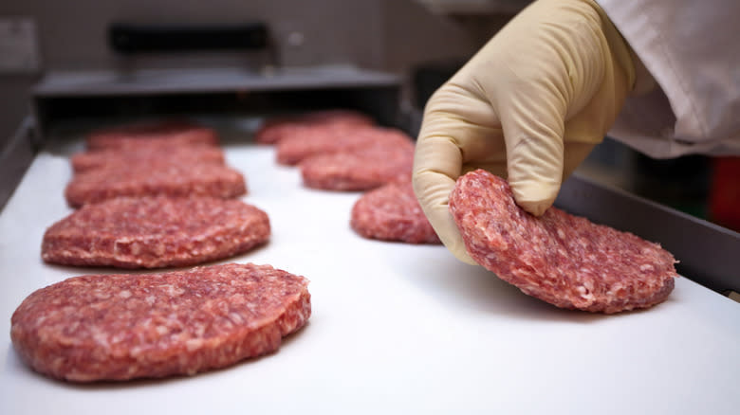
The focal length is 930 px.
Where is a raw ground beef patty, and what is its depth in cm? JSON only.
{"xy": [158, 320], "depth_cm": 34.2}
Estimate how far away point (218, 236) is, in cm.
44.1
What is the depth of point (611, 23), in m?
0.426
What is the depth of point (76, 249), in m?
0.429
